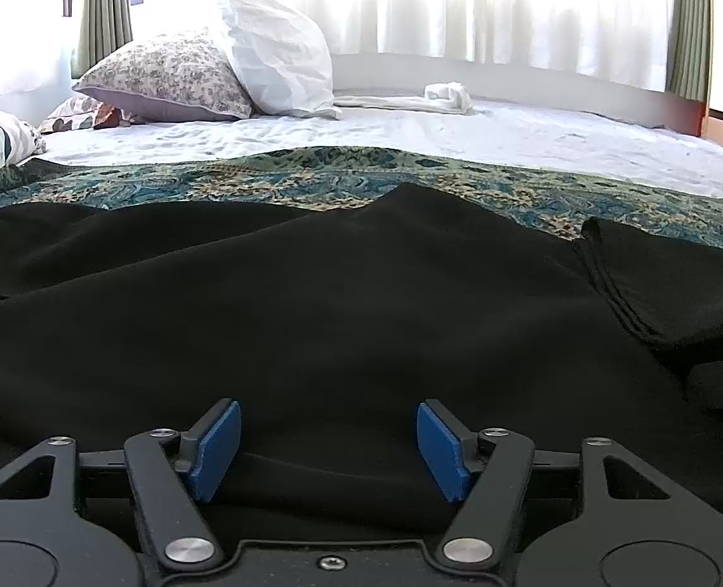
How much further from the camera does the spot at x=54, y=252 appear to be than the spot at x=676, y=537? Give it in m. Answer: In this image, the spot at x=54, y=252 is behind the spot at x=676, y=537 by roughly 0.188 m.
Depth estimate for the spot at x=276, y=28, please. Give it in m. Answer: The range from the camera to the spot at x=276, y=28 is 0.911 m.
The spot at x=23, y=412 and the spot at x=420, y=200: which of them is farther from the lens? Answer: Comparing the spot at x=420, y=200 and the spot at x=23, y=412, the more distant object is the spot at x=420, y=200.
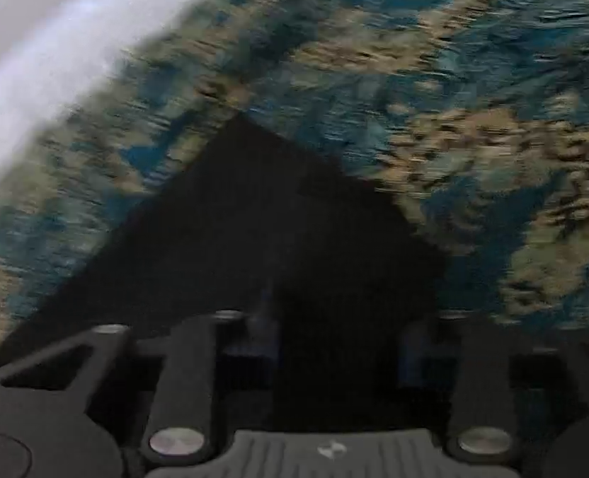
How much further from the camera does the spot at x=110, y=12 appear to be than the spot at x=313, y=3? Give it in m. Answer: In this image, the spot at x=110, y=12 is behind the spot at x=313, y=3 by roughly 0.461 m.
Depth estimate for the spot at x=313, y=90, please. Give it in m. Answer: The range from the camera to the spot at x=313, y=90 is 0.275 m.
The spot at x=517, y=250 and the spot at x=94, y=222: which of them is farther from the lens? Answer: Comparing the spot at x=94, y=222 and the spot at x=517, y=250, the more distant object is the spot at x=94, y=222.
